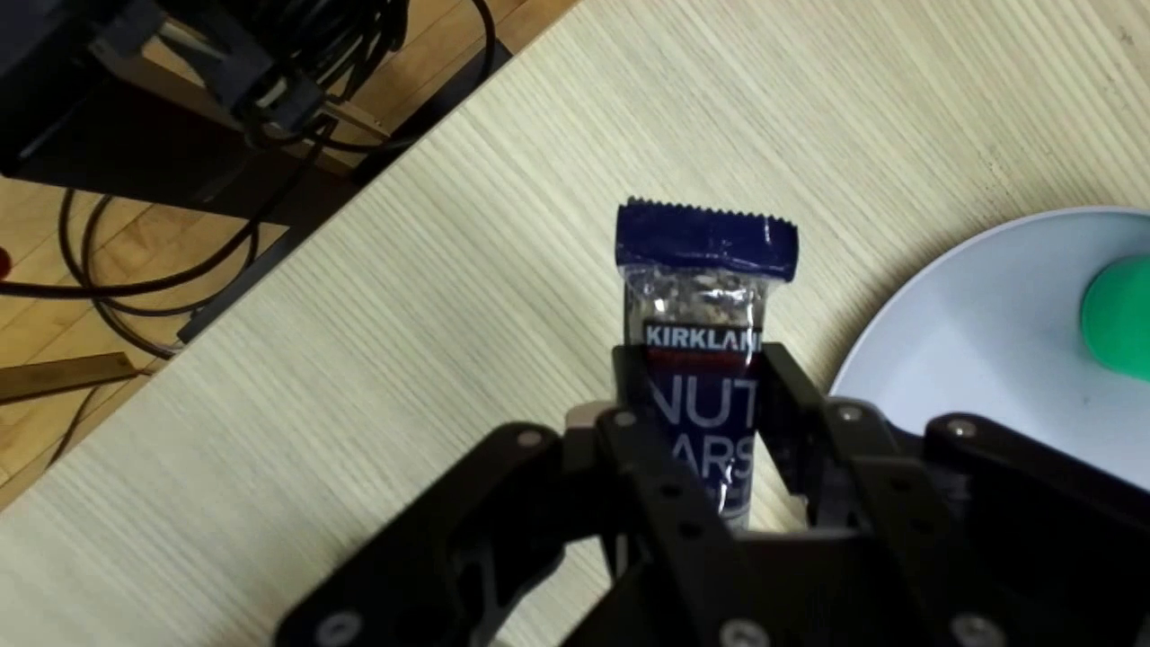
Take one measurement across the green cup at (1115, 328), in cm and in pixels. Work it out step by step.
Physical size ~ 5.0 cm
Opposite edges: (1115, 261), (1115, 371)
Size in pixels = 371 - 261 = 110 px
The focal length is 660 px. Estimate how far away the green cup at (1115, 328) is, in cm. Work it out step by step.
Distance from the camera = focal length * physical size / size in pixels = 660 * 5.0 / 110 = 30.0 cm
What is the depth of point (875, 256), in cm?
31.1
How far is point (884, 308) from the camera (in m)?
0.305
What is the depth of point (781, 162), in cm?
30.6
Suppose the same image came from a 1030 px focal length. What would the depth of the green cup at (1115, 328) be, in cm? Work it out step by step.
Distance from the camera = focal length * physical size / size in pixels = 1030 * 5.0 / 110 = 46.8 cm
